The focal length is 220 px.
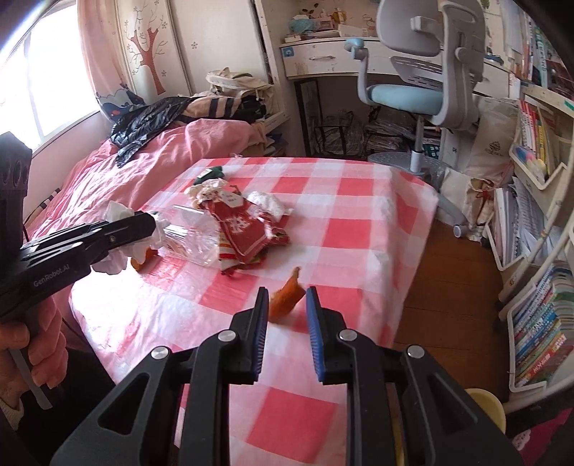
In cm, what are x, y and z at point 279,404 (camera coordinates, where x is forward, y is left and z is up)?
(13.5, 0.6, -12.5)

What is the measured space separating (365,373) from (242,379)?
41 millimetres

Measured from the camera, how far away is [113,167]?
1.942 ft

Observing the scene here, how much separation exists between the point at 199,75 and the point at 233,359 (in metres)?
1.52

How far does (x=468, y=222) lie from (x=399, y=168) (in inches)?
14.72

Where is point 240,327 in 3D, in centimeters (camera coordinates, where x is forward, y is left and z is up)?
(8.7, 2.0, -3.7)

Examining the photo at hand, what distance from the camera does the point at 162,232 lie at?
15.8cm

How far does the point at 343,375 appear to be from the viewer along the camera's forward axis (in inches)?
2.52

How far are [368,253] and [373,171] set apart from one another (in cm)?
19.6

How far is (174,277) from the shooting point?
25.8cm

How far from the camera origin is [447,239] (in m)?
0.72

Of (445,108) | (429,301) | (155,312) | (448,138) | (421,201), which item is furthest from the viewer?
(448,138)

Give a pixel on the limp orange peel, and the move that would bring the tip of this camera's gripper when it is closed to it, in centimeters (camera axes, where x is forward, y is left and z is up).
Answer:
[285,299], offset (3.5, 0.2, -0.8)

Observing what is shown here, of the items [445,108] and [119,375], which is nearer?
[119,375]

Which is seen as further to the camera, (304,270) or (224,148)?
(224,148)

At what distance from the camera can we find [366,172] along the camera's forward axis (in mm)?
357

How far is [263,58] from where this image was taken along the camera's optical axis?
33.47 inches

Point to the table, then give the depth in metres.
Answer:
(359, 229), 0.262 metres

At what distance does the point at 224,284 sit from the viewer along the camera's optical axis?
0.783 ft
